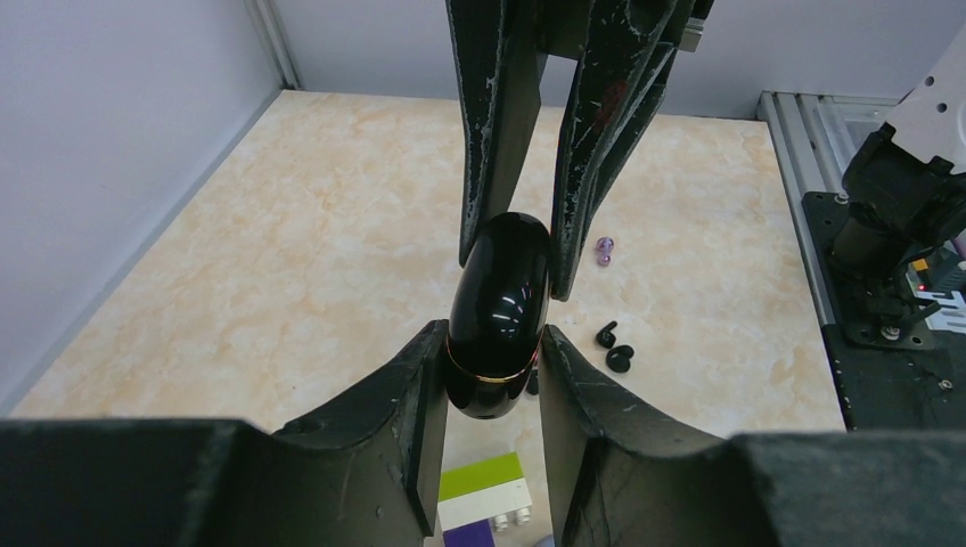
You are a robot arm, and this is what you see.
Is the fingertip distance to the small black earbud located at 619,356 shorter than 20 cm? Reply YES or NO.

NO

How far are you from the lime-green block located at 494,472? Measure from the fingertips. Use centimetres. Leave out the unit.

23.5

